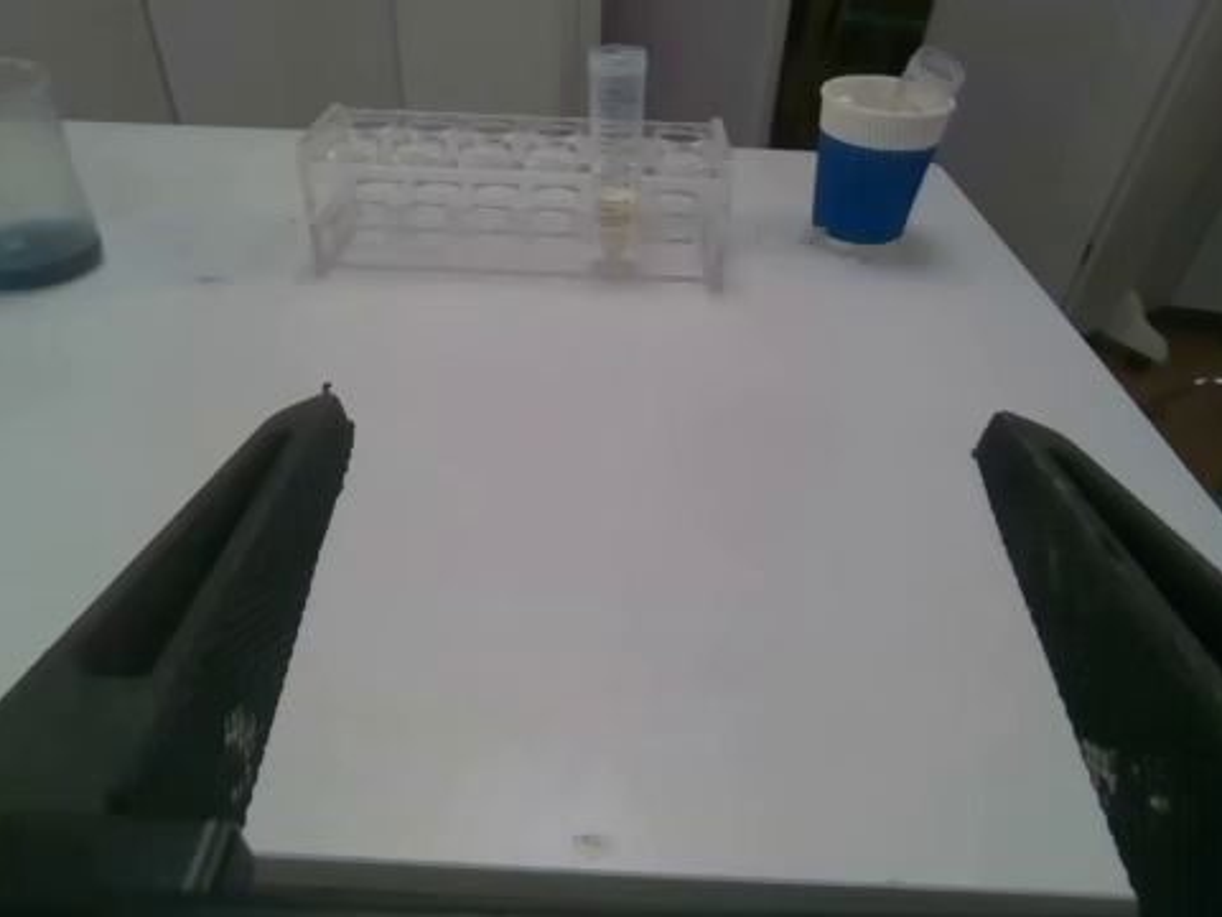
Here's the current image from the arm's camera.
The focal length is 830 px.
If someone said the emptied graduated tube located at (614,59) is to the right of the blue-and-white paper cup in this photo, would they be wrong?

yes

From the camera's view, can you rule out the blue-and-white paper cup being to the right of the emptied graduated tube?

no

